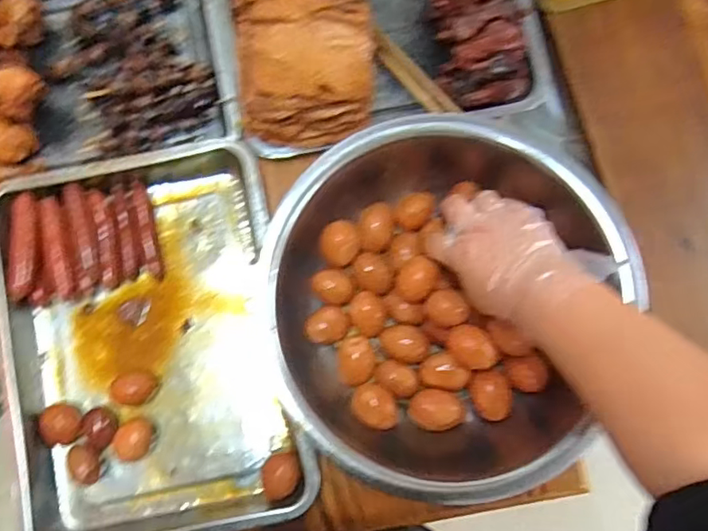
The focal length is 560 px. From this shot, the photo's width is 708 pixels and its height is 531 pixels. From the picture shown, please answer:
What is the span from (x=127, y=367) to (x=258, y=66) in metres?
0.347

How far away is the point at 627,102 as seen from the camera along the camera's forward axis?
0.956m

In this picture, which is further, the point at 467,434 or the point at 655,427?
the point at 467,434

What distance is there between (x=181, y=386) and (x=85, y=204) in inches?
8.76

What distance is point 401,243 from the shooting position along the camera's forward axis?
0.603 metres

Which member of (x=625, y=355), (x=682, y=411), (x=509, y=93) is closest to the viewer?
(x=682, y=411)

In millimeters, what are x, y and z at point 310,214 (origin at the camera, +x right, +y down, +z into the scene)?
(-44, -48, 535)

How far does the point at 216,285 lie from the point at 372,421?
0.731 ft

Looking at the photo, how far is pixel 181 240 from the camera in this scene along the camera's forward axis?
611 millimetres

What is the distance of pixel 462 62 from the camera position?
599 millimetres

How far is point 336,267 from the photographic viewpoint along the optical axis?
584 millimetres

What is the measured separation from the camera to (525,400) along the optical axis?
582 millimetres

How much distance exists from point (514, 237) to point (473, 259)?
0.039m

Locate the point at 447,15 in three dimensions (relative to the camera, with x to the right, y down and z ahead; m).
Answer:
(0.097, -0.266, 0.616)

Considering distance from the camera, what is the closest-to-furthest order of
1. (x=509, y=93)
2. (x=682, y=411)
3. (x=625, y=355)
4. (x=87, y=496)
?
(x=682, y=411)
(x=625, y=355)
(x=87, y=496)
(x=509, y=93)

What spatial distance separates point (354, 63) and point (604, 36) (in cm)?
61.9

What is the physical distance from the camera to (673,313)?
968 mm

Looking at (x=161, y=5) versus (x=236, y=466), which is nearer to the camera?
(x=236, y=466)

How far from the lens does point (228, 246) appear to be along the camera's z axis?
2.017 ft

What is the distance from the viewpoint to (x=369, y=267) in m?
0.586

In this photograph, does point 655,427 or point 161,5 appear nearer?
point 655,427

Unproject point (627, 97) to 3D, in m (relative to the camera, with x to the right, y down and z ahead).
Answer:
(0.442, -0.271, 0.957)

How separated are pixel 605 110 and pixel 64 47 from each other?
82.3cm
